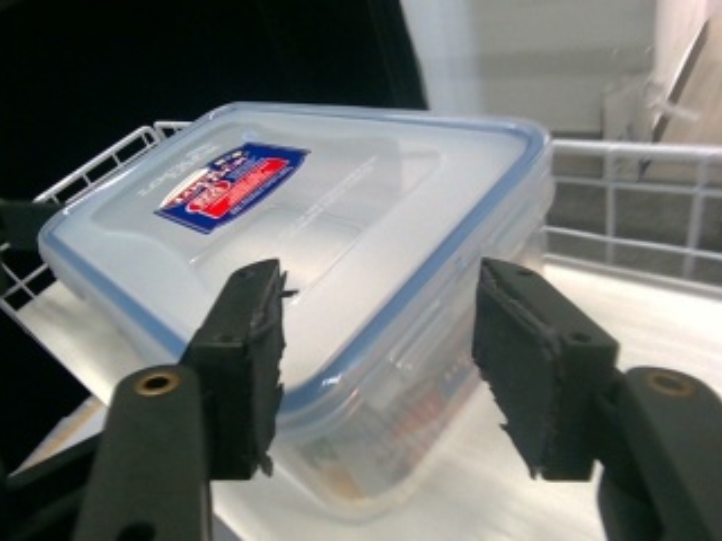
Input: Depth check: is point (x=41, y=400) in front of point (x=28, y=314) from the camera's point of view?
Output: No.
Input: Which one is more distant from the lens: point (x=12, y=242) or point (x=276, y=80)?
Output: Point (x=276, y=80).
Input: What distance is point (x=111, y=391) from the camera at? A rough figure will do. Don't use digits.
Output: Nine inches.
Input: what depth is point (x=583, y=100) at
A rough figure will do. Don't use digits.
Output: Sixty-one inches.
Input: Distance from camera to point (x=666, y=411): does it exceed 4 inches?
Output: No.
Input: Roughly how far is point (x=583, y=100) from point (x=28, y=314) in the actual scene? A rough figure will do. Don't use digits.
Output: Sixty-four inches.
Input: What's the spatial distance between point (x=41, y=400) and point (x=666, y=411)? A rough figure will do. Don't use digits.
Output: Fifty-four inches.
